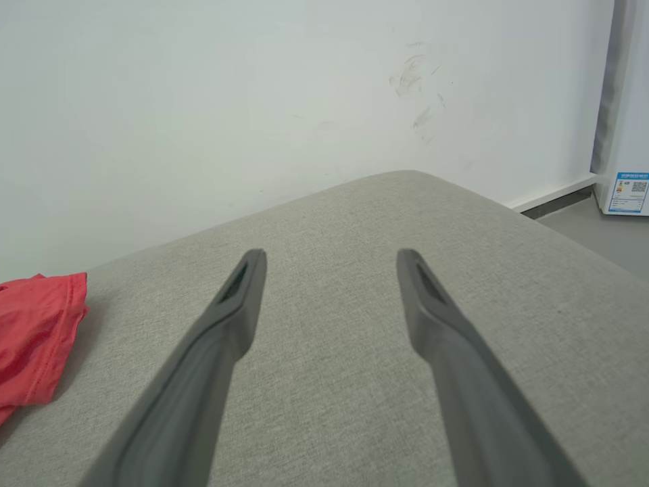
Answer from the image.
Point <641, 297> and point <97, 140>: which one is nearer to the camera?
Point <641, 297>.
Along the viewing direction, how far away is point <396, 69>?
About 62.8 cm.
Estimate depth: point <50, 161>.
About 54.6 cm.
